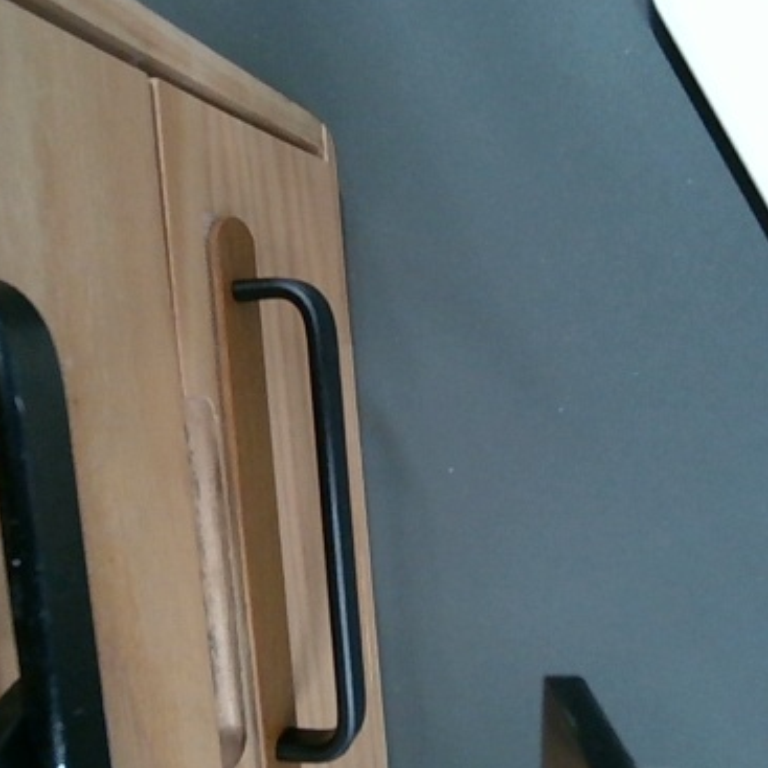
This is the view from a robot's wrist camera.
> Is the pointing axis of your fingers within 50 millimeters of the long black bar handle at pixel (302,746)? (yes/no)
no
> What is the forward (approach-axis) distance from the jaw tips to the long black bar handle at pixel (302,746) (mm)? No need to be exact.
121
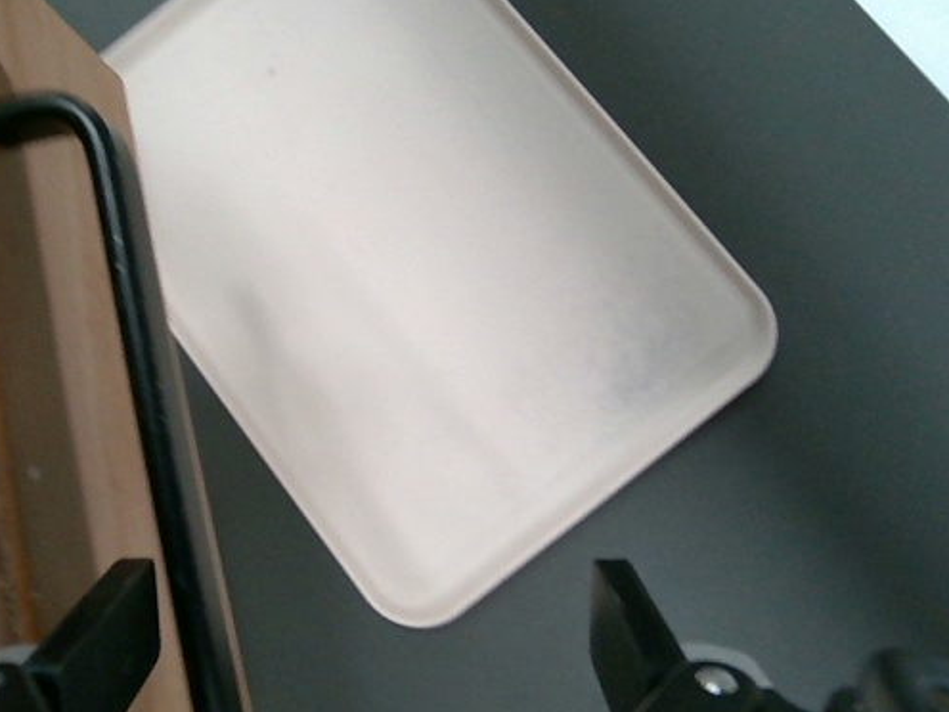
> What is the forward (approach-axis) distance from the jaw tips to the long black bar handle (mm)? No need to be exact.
31
